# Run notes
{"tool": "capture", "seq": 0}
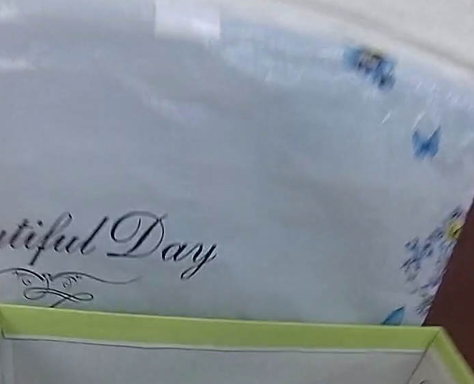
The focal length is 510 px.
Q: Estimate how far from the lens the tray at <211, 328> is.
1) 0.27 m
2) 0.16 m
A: 1
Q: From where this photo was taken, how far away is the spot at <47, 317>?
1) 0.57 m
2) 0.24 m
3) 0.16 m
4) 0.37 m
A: 2
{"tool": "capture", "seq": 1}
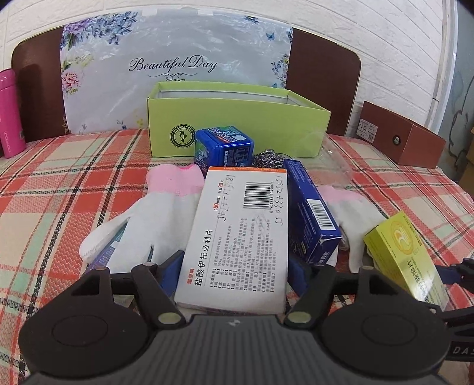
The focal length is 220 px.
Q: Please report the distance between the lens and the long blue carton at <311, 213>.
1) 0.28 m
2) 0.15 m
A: 2
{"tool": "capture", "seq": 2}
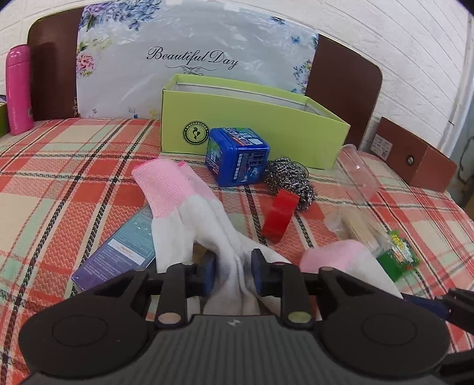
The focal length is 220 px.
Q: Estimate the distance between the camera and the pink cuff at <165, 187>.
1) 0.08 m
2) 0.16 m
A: 2
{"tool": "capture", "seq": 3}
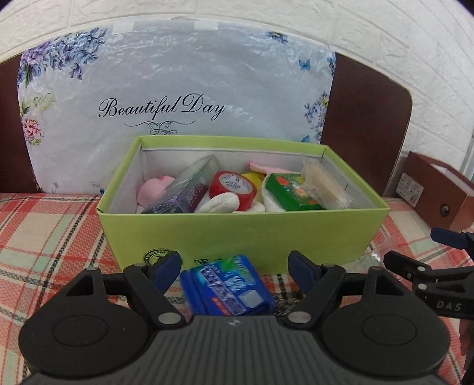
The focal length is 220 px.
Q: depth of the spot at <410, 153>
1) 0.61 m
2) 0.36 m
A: 2
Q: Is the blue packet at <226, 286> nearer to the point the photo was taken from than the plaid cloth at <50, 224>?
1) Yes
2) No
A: 1
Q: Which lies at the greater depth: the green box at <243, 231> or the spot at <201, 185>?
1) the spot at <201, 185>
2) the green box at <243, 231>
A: 1
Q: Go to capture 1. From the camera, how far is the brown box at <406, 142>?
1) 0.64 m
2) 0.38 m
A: 2
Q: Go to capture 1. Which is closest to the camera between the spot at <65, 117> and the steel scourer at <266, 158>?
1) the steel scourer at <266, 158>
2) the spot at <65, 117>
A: 1
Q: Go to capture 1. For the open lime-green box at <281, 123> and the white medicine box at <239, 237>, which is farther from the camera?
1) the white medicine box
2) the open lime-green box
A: 2
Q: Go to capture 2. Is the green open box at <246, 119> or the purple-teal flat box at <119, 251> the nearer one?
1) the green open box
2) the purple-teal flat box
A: 2
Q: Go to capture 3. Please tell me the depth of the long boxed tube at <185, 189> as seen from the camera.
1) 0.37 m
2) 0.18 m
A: 2
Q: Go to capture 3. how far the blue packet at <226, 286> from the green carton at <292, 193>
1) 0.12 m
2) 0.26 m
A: 1
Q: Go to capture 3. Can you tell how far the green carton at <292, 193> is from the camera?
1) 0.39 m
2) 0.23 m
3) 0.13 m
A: 2
